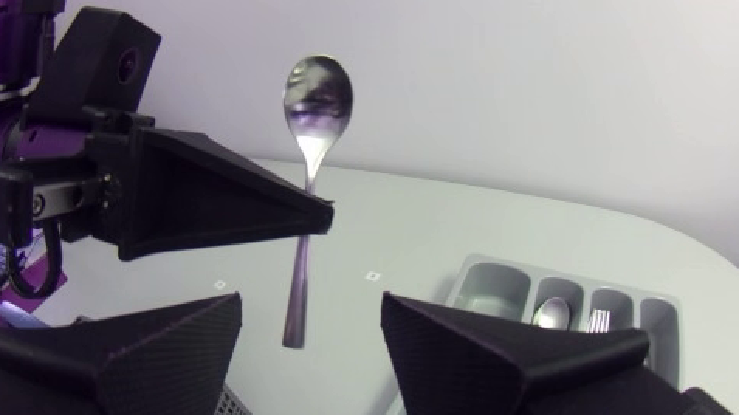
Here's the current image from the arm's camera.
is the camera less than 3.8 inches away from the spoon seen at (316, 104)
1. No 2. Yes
1
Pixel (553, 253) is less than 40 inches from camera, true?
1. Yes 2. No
1
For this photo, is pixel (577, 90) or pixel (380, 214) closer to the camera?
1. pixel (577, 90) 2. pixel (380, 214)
1
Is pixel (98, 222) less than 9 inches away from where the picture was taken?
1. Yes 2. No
1
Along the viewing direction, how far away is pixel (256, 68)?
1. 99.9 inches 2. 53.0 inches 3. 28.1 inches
3
